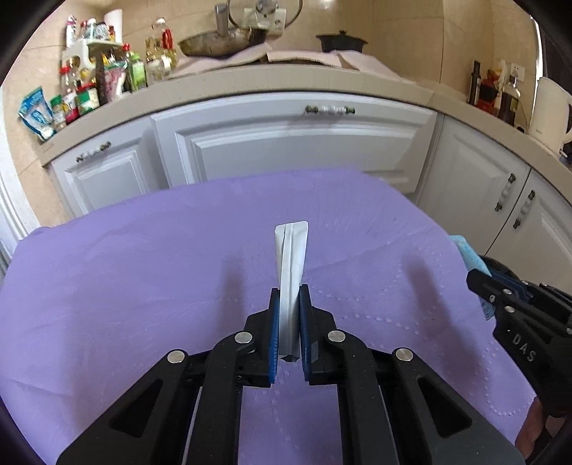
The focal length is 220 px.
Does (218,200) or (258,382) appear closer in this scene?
(258,382)

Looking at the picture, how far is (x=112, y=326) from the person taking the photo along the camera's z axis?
0.458 ft

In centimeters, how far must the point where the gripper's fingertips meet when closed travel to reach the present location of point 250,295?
5.4

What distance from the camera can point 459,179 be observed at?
1.687 ft

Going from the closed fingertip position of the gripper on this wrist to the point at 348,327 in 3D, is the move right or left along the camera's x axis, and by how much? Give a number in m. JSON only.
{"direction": "right", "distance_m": 0.046}

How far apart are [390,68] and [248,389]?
1.207 metres

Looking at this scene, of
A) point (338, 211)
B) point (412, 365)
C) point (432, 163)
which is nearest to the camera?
point (412, 365)

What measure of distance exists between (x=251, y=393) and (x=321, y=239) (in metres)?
0.157

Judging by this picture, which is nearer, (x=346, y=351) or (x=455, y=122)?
(x=346, y=351)

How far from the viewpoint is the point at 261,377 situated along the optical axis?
6.4 centimetres

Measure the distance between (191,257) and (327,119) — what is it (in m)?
0.434

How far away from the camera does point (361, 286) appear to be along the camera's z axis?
0.180m

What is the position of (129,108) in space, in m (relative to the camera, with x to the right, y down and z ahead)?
(-0.360, -0.298, 0.327)

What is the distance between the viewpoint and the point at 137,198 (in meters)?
0.278

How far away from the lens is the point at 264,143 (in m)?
0.459

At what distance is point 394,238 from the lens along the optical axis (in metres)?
0.221

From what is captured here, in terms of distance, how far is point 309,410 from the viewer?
108 mm

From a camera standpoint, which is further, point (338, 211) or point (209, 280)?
point (338, 211)

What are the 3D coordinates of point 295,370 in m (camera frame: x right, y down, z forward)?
(0.005, 0.088, 0.130)

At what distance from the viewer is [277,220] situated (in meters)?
0.241

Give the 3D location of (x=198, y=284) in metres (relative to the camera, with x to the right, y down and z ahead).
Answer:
(-0.080, 0.039, 0.180)

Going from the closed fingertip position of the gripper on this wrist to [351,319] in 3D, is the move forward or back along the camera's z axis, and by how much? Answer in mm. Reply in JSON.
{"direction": "forward", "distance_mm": 27}

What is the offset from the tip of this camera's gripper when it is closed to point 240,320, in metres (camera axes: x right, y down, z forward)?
(-0.036, 0.027, 0.027)

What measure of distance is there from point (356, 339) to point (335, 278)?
11.1 centimetres

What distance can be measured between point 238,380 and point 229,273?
134mm

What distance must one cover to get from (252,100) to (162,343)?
1.464ft

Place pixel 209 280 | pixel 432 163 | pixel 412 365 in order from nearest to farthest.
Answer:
pixel 412 365, pixel 209 280, pixel 432 163
